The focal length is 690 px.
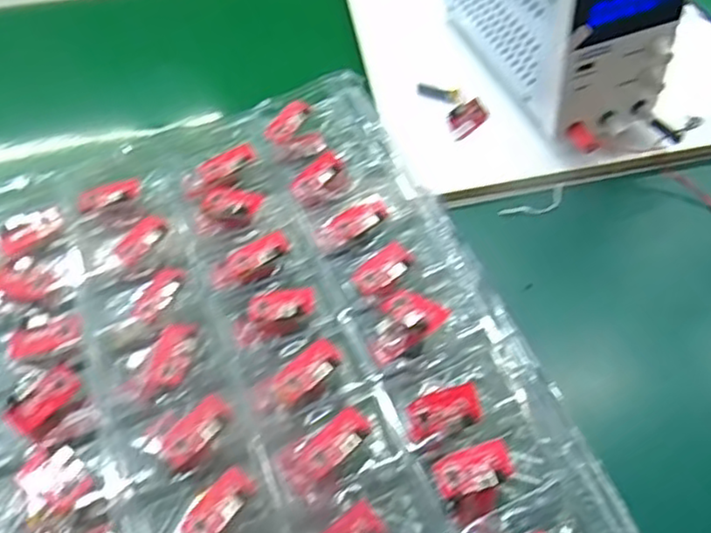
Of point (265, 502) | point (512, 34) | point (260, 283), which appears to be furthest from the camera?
point (512, 34)

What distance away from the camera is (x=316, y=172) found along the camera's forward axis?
1.507ft

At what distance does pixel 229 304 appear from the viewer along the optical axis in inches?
16.40

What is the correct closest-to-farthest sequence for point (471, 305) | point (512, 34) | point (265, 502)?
point (265, 502), point (471, 305), point (512, 34)

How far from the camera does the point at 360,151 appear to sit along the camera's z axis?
18.32 inches

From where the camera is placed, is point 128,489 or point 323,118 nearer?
point 128,489

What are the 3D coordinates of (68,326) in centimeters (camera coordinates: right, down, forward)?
(-16.1, 3.3, 41.6)

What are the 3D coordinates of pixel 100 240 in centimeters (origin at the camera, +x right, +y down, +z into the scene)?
(-16.0, -1.8, 45.8)

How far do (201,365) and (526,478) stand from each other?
7.22 inches

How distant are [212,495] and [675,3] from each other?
1.279ft

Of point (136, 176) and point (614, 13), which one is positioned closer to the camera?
point (614, 13)

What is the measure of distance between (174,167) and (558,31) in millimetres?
275

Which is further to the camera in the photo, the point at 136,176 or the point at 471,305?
the point at 136,176

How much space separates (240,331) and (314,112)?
0.554 ft

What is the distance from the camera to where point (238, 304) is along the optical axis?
41.6 cm

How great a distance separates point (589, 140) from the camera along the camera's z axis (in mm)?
462

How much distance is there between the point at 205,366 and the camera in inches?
15.58

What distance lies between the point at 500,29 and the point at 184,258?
270 mm

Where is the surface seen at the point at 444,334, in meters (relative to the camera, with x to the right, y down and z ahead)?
(0.049, 0.037, 0.378)

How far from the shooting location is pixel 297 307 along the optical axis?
40.6 cm

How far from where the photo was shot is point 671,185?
46.5 cm

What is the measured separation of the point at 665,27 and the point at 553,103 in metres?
0.086

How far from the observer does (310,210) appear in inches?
17.61
